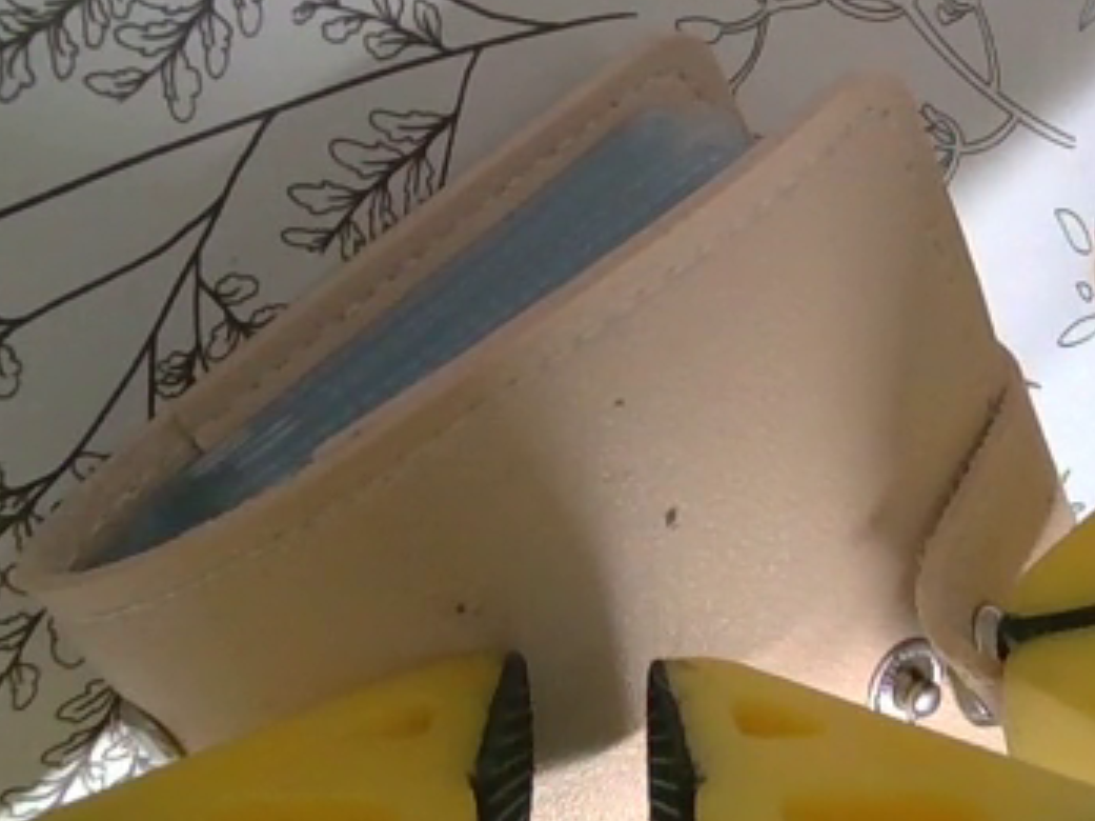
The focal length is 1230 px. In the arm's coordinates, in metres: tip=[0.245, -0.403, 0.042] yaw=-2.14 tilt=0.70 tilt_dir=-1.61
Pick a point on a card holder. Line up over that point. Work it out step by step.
Card holder: at (695, 402)
Spot straight below the gripper: (585, 710)
Gap right in the picture ≈ 0.007 m
Gap up in the picture ≈ 0.024 m
Picture right, in the arm's axes = (cos(yaw), sin(yaw)) = (cos(-2.14), sin(-2.14)) = (-0.539, -0.842)
Picture up, in the arm's axes = (-sin(yaw), cos(yaw)) = (0.842, -0.539)
Move = gap right × picture right + gap up × picture up = 0.007 × (-0.539, -0.842) + 0.024 × (0.842, -0.539) = (0.016, -0.019) m
New position = tip + move = (0.245, -0.403) + (0.016, -0.019) = (0.261, -0.422) m
Distance to move = √(0.016² + (-0.019)²) = 0.025 m
Lined up before the move (within 0.02 m)? 0.025 ≥ 0.02, so no
